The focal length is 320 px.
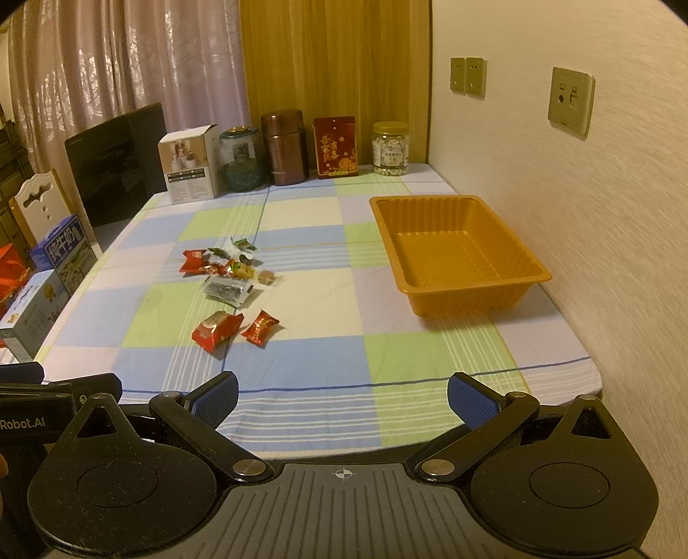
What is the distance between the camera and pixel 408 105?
2.569 feet

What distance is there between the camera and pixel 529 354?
35.2cm

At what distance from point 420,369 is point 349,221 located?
1.209ft

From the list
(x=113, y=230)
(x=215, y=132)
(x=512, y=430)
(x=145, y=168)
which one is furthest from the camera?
(x=113, y=230)

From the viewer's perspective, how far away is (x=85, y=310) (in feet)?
1.484

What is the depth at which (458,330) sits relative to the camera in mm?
391

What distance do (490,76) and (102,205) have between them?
4.112ft

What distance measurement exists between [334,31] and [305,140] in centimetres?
32.8

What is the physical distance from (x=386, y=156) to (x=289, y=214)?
1.048ft

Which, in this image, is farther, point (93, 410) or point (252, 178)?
point (252, 178)

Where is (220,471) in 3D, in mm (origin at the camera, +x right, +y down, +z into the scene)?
(-25, 36, 56)

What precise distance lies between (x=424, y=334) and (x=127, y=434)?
14.38 inches

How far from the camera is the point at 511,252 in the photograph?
44.2 centimetres

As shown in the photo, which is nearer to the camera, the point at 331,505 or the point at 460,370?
the point at 331,505

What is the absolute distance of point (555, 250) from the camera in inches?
15.87

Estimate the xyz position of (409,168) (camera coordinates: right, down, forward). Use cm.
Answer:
(19.0, -37.4, 86.5)

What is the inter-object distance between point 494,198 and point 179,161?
2.446ft

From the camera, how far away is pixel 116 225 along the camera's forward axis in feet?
3.175

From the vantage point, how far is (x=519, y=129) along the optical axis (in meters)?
0.430

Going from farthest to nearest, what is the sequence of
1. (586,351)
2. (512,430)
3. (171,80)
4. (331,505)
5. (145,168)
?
(171,80), (145,168), (586,351), (512,430), (331,505)

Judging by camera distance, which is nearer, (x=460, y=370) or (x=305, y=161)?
(x=460, y=370)

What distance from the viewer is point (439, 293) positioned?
0.356 meters

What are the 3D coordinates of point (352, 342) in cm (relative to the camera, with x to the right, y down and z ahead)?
(1.1, 5.4, 38.9)
